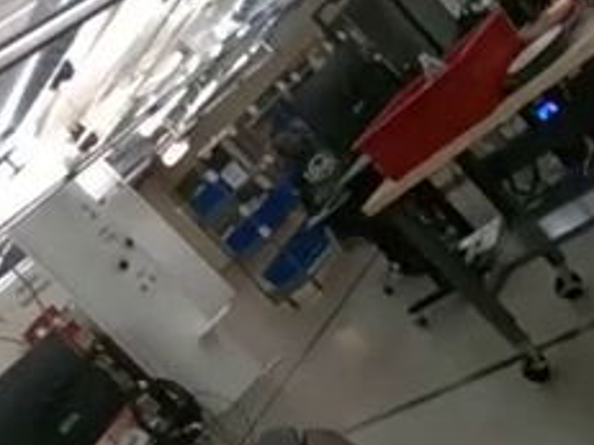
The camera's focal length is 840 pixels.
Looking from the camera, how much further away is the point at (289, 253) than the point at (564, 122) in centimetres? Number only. 228
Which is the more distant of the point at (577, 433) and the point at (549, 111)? point at (549, 111)
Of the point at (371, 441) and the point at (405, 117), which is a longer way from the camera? point at (371, 441)
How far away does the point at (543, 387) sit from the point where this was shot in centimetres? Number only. 327
